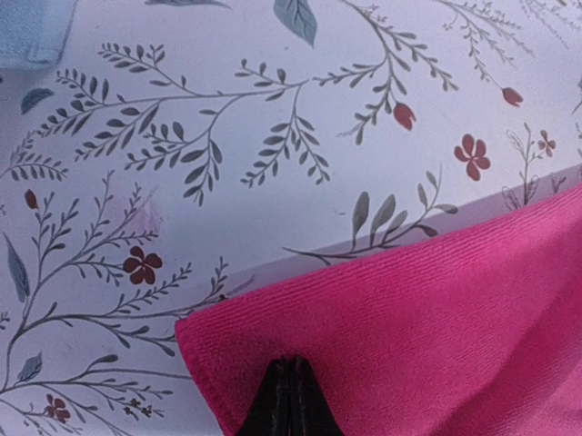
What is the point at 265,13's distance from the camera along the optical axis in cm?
10.6

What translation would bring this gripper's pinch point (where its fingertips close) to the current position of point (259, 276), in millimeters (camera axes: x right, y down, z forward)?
(-10, -31, 6)

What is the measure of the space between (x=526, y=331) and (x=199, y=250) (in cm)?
12.7

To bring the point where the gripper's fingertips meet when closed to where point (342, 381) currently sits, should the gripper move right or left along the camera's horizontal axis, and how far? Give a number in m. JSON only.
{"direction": "right", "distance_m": 0.017}

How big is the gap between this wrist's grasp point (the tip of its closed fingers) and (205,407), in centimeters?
3.7

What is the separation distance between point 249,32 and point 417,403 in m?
0.151

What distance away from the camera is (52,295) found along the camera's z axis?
0.099 meters

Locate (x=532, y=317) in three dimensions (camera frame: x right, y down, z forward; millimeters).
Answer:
(96, 41, 91)

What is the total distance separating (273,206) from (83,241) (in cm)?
7.4

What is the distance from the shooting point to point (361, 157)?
0.102 m

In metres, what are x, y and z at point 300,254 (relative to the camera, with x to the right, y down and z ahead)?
(0.004, 0.013, 0.100)

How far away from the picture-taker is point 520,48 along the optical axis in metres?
0.105

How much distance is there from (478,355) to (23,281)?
0.187 meters

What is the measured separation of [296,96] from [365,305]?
74 millimetres

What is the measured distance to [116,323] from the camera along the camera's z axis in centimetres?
9.8

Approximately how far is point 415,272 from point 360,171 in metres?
0.038

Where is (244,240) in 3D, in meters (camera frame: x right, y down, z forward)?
(-0.014, 0.009, 0.100)

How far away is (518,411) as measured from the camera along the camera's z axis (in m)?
0.082

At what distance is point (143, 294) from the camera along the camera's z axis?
9.9cm

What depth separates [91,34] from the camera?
10.6 cm

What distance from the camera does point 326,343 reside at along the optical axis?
9.2 cm

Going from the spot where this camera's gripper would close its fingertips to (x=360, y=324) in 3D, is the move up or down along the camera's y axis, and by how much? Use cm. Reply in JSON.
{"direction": "up", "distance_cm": 1.7}
